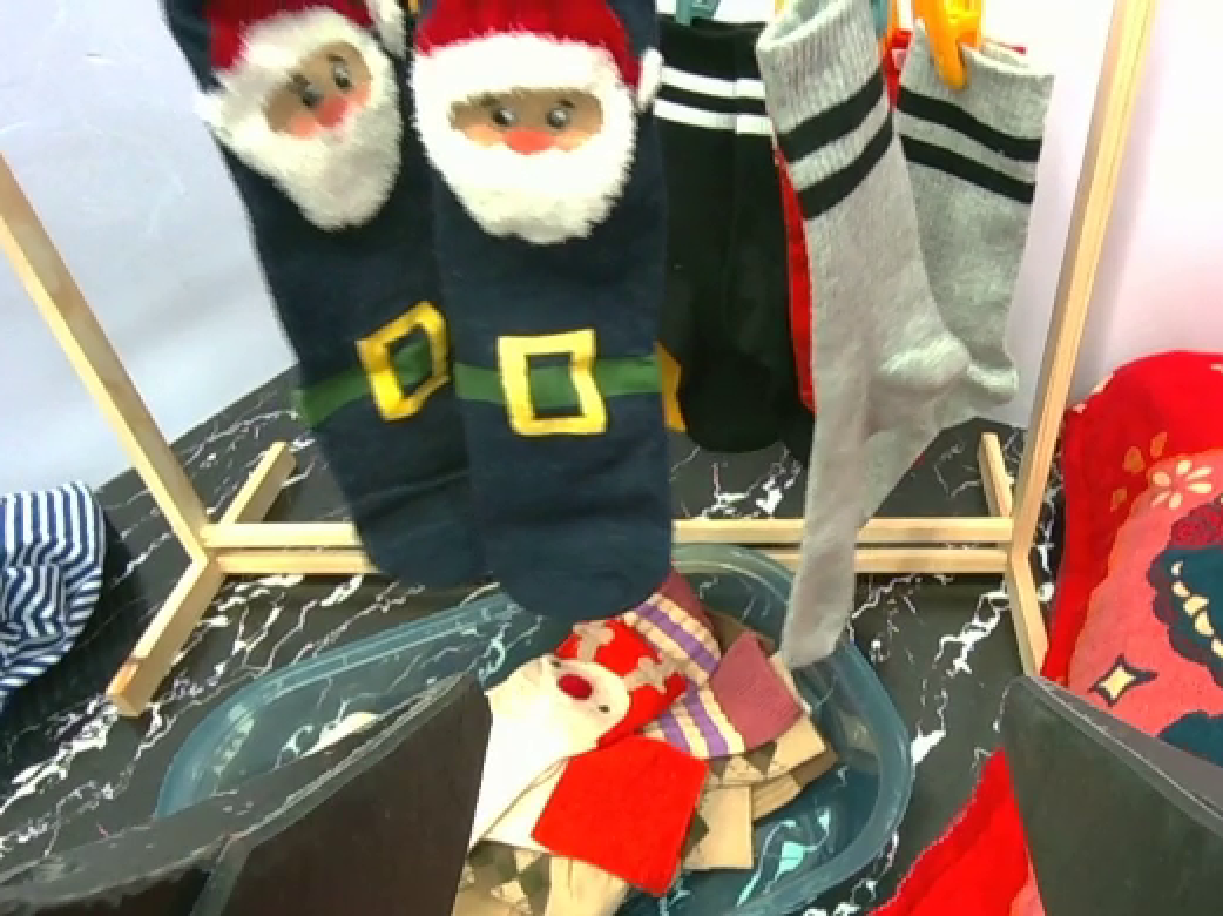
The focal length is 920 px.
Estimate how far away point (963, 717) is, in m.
0.575
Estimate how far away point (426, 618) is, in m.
0.646
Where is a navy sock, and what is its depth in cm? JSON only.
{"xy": [306, 95], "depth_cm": 26.7}
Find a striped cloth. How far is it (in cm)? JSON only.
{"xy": [45, 539], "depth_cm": 63.5}
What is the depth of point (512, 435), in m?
0.338
